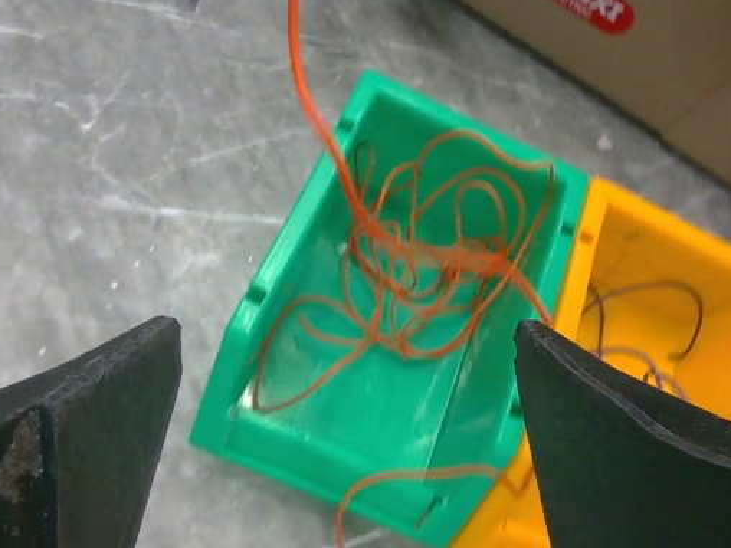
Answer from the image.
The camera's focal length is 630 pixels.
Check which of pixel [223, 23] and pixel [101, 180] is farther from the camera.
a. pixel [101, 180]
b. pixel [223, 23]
b
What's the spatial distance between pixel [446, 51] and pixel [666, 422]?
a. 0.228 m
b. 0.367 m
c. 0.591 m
b
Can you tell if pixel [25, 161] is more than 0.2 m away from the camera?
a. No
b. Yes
b
